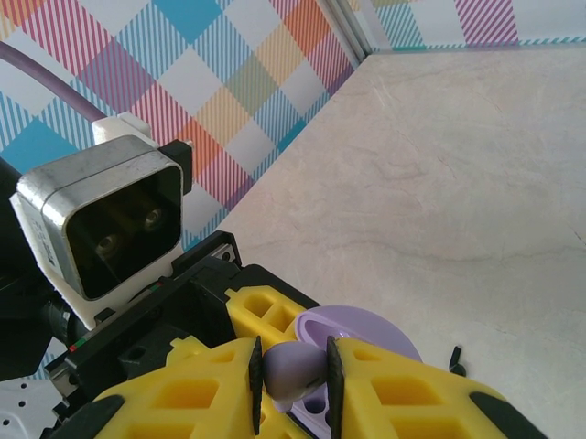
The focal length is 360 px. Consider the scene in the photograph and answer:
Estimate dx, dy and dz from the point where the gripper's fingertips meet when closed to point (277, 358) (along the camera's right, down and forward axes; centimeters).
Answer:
(-0.4, -0.2, -0.7)

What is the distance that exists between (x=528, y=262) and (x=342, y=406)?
1.153 ft

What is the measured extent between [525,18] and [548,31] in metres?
0.037

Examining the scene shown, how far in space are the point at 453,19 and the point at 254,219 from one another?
1.564ft

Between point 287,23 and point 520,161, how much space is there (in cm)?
52.2

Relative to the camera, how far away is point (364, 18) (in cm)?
74.1

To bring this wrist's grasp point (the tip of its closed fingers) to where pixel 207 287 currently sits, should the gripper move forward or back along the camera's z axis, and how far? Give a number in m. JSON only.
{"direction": "forward", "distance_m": 0.056}

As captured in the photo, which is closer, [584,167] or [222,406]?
[222,406]

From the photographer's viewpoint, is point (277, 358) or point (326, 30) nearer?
point (277, 358)

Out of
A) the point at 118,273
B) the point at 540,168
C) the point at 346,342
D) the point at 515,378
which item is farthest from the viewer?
the point at 540,168

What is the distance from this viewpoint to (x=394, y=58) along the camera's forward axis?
69.7 cm

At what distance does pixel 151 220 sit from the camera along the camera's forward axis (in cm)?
12.7

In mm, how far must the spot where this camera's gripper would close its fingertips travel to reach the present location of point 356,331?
31

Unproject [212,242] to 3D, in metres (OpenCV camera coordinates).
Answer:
(-0.039, 0.011, 0.185)

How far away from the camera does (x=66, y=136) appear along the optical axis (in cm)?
58.0

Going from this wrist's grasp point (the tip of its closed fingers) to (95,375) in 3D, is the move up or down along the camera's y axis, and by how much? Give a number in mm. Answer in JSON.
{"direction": "down", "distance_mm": 21}

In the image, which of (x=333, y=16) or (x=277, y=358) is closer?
(x=277, y=358)

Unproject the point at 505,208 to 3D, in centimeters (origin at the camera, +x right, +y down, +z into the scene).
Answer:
(23.6, -1.3, 38.8)

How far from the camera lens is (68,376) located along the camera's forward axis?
0.128 metres

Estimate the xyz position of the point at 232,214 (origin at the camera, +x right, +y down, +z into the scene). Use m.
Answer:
(-0.111, -0.012, 0.707)

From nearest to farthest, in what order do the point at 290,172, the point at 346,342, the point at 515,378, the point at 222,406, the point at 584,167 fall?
the point at 222,406, the point at 346,342, the point at 515,378, the point at 584,167, the point at 290,172

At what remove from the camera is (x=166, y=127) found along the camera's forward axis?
0.659 meters

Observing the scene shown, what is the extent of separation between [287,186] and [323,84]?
0.298 m

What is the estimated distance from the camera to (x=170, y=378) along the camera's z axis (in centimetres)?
6.9

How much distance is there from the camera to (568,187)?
363 mm

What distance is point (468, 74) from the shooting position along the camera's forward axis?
54.7 centimetres

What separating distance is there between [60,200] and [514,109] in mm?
525
